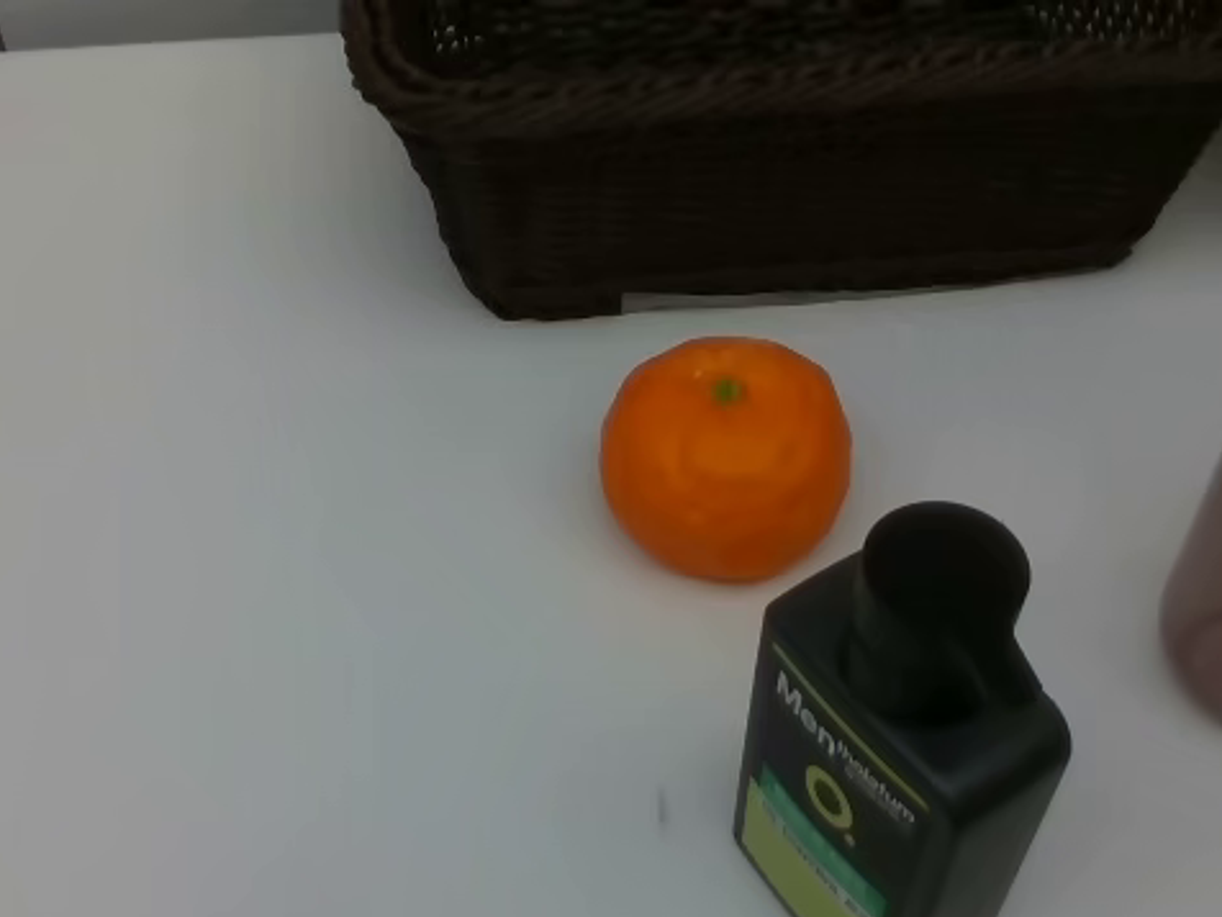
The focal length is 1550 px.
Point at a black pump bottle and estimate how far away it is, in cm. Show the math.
Position in the image: (897, 774)
Edge pixels: (796, 587), (1015, 872)
Span in pixels = √((1015 - 796)² + (872 - 587)²) = 359 px
Physical span ≈ 8.1 cm
Depth = focal length × physical span / span in pixels = 1550 × 8.1 / 359 = 35.0 cm
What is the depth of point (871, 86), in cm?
45.3
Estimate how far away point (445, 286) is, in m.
0.55
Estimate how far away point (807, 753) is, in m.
0.35
